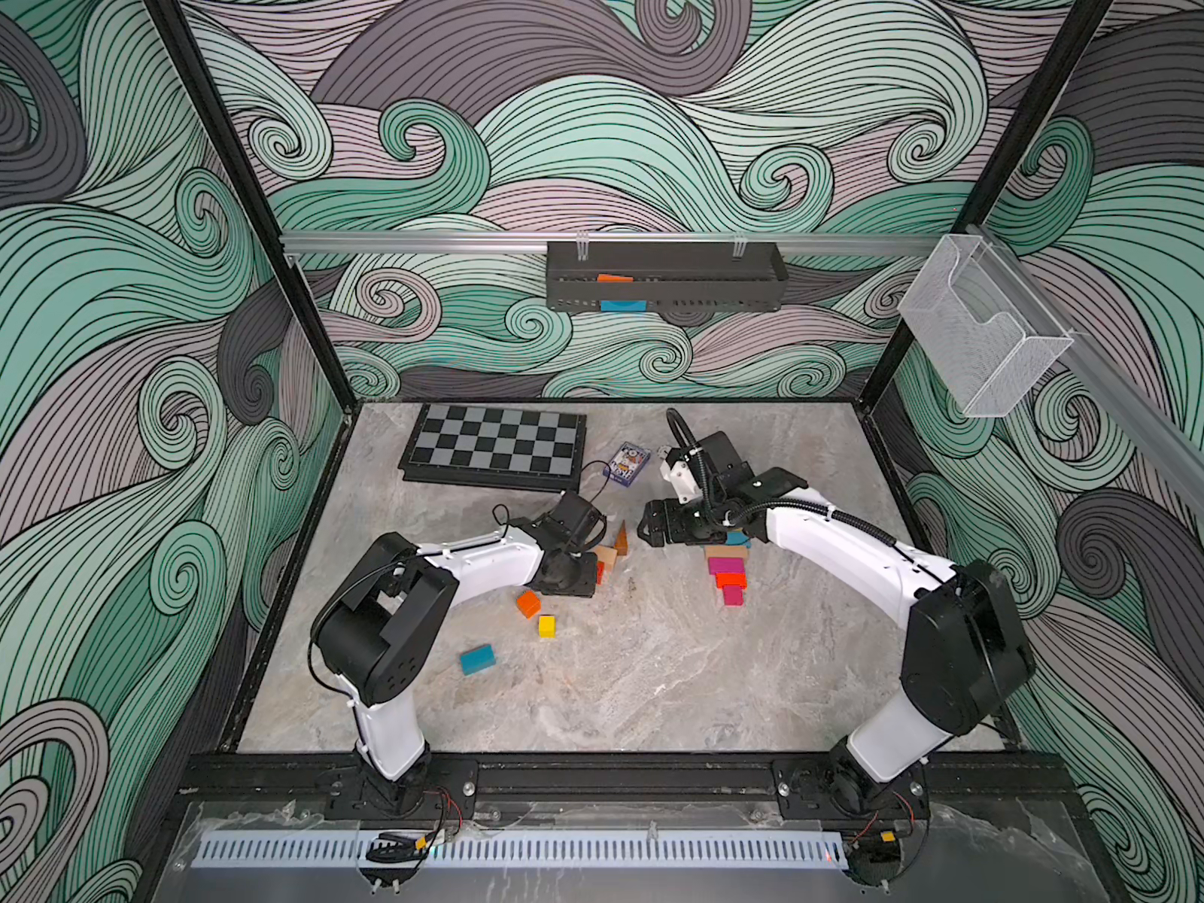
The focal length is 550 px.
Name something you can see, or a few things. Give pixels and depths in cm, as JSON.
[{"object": "teal small block", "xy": [481, 658], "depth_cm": 86.8}, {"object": "magenta long block", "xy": [715, 565], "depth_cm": 96.3}, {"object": "black grey chessboard", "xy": [452, 444], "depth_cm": 110.2}, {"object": "black base rail", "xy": [329, 777], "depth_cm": 76.2}, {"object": "white slotted cable duct", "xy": [770, 849], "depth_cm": 71.3}]
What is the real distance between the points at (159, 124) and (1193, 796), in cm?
149.9
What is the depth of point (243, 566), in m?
0.903
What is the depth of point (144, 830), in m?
0.699
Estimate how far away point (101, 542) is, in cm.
63.5
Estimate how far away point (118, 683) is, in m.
0.659
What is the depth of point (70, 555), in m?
0.598
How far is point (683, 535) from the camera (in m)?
0.779
